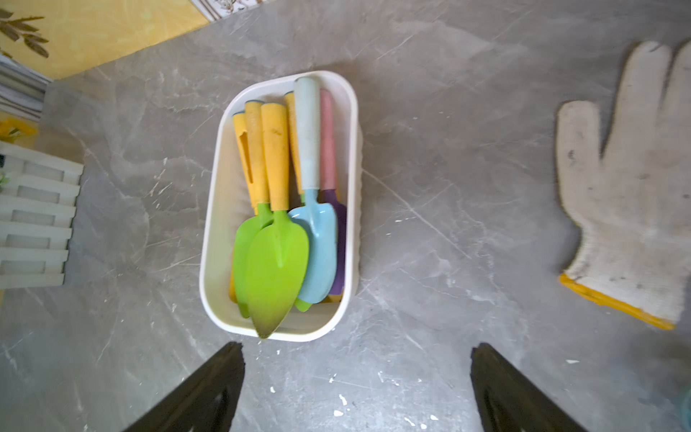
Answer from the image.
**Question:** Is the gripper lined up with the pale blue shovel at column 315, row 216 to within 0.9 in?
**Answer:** No.

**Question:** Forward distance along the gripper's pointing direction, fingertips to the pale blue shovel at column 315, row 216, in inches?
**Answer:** 6.0 in.

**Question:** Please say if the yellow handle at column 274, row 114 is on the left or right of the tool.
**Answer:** Left.

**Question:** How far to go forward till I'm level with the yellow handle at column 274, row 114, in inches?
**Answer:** 7.7 in.

